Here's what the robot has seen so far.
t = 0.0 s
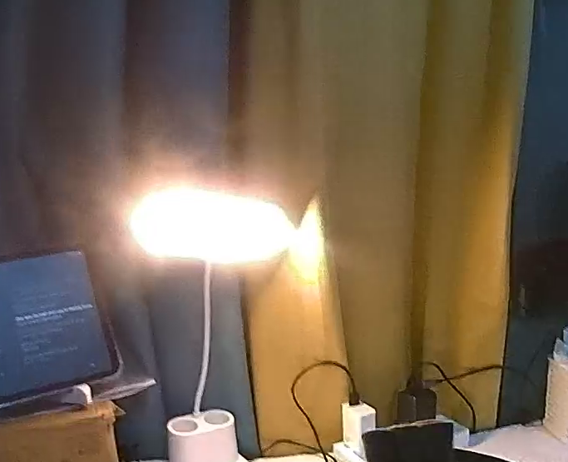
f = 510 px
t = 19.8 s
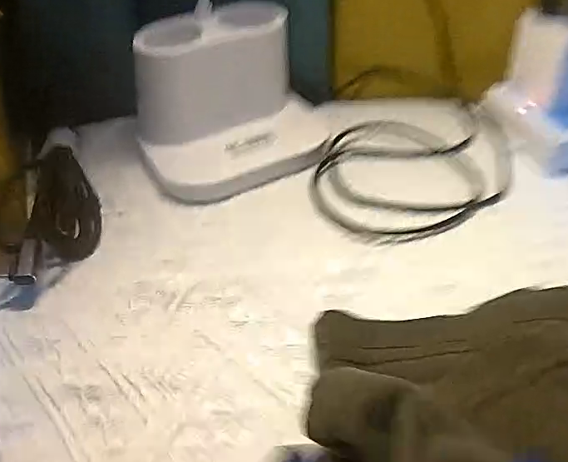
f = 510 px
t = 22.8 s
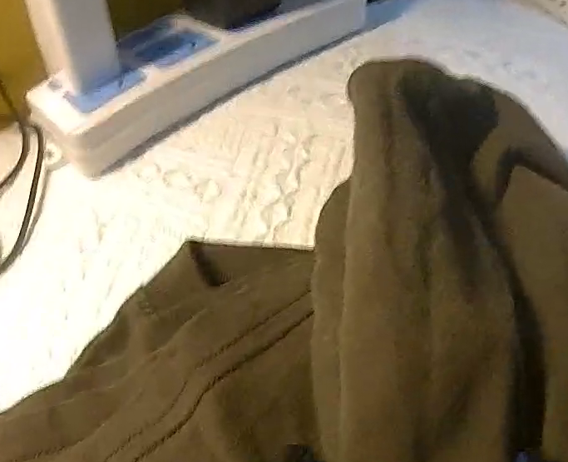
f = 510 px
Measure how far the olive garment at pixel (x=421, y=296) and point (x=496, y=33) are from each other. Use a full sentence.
Taking depth into account, the olive garment at pixel (x=421, y=296) and point (x=496, y=33) are 245 mm apart.
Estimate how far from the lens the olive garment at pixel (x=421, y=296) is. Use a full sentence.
The picture puts the olive garment at pixel (x=421, y=296) at a depth of 111 mm.
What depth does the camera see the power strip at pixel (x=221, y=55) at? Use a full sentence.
Relative to the camera, the power strip at pixel (x=221, y=55) sits at a depth of 235 mm.
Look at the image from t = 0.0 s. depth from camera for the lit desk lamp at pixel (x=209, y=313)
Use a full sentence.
The z-distance from the camera to the lit desk lamp at pixel (x=209, y=313) is 599 mm.
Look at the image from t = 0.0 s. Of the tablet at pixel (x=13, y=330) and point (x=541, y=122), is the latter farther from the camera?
yes
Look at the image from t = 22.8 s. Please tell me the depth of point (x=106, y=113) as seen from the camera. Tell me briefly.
Point (x=106, y=113) appears at a camera distance of 209 mm.
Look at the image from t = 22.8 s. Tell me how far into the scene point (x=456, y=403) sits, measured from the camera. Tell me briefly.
Point (x=456, y=403) is at a depth of 98 mm.
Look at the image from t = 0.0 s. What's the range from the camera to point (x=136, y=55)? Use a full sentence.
Judging by eye, point (x=136, y=55) is 552 mm from the camera.
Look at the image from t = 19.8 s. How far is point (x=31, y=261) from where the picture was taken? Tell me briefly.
Point (x=31, y=261) has a depth from the camera of 218 mm.
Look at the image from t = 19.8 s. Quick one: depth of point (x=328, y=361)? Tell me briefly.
The depth of point (x=328, y=361) is 178 mm.
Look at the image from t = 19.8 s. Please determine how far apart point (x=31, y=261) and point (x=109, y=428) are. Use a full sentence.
The direct distance between point (x=31, y=261) and point (x=109, y=428) works out to 91 mm.
